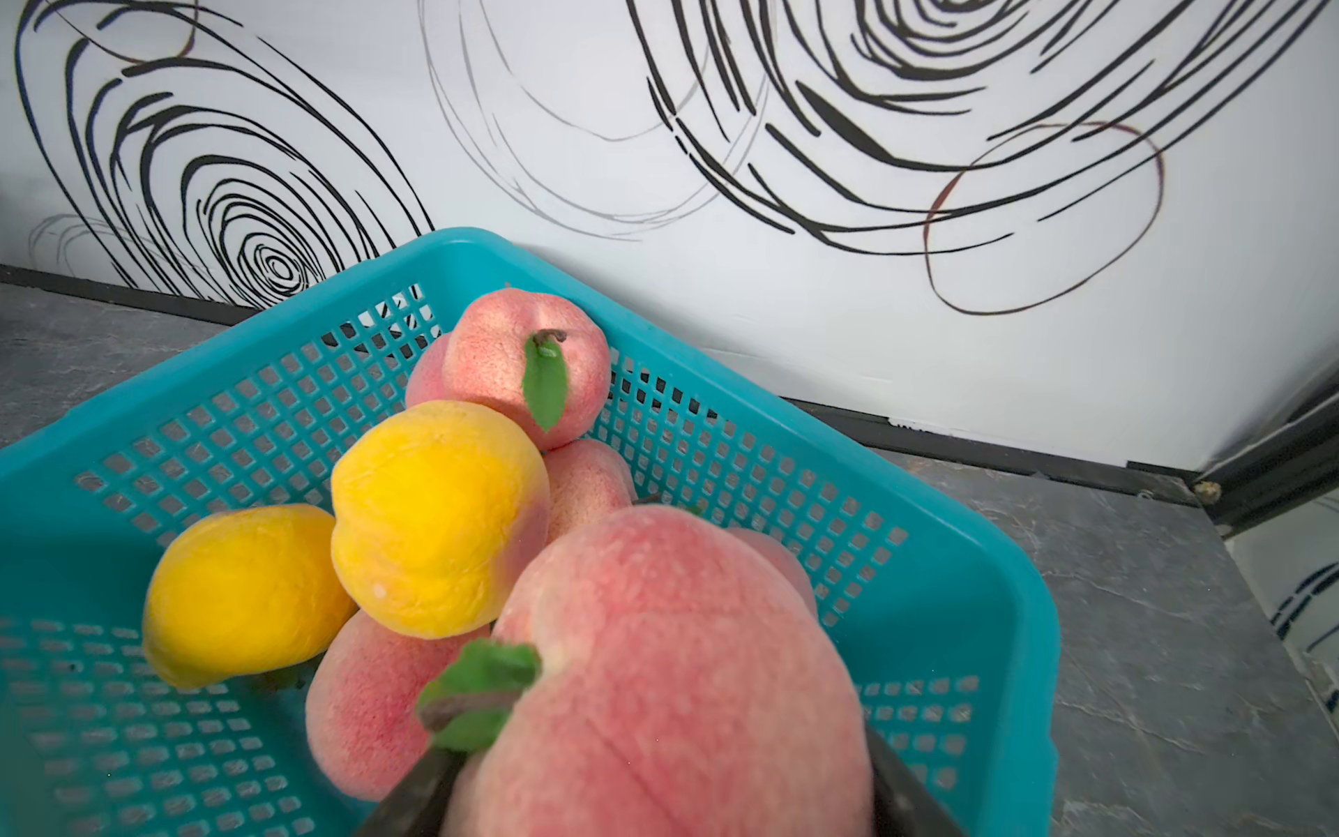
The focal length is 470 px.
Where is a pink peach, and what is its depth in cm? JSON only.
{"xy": [509, 315], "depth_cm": 21.3}
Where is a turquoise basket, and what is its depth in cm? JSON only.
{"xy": [230, 428], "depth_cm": 22.7}
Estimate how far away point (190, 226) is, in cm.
38.4
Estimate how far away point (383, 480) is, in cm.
15.0
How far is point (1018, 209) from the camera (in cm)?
28.4
